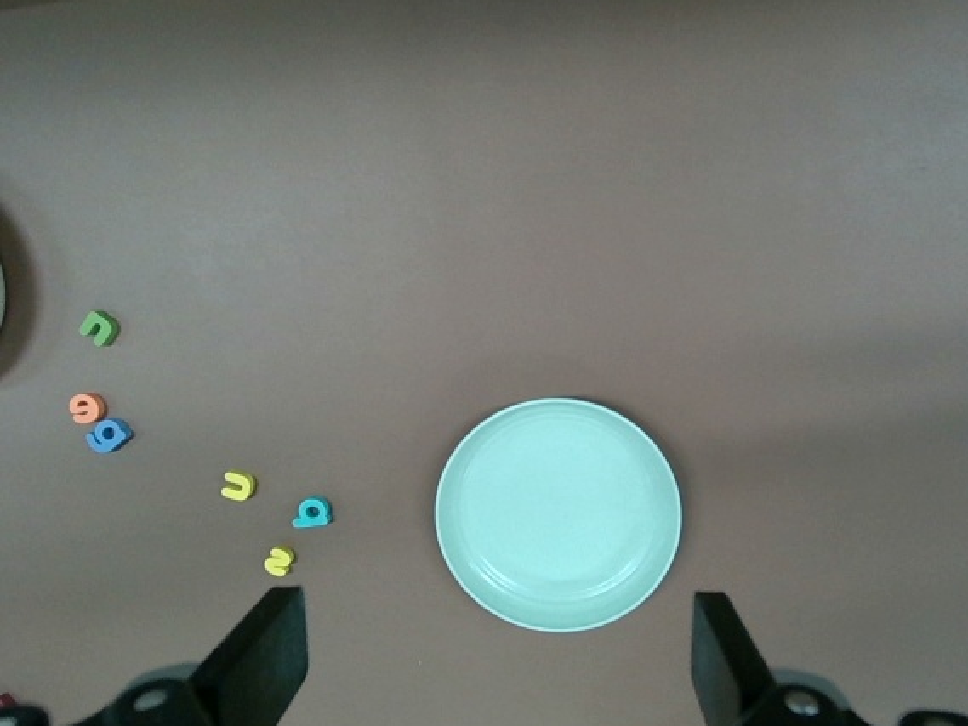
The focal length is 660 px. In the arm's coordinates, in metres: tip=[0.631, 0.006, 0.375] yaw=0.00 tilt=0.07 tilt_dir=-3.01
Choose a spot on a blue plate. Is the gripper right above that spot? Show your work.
Blue plate: at (557, 504)
Going straight down, the gripper lands at: (561, 382)
Error right in the picture ≈ -0.005 m
Error up in the picture ≈ -0.101 m
Picture right, in the arm's axes = (cos(yaw), sin(yaw)) = (cos(0.00), sin(0.00)) = (1.000, 0.000)
Picture up, in the arm's axes = (-sin(yaw), cos(yaw)) = (0.000, 1.000)
Move = error right × picture right + error up × picture up = -0.005 × (1.000, 0.000) + (-0.101) × (0.000, 1.000) = (-0.005, -0.101) m
New position = tip + move = (0.631, 0.006) + (-0.005, -0.101) = (0.626, -0.095) m
Length of the move = √((-0.005)² + (-0.101)²) = 0.101 m
Lined up (within 0.02 m)? 0.101 ≥ 0.02, so no
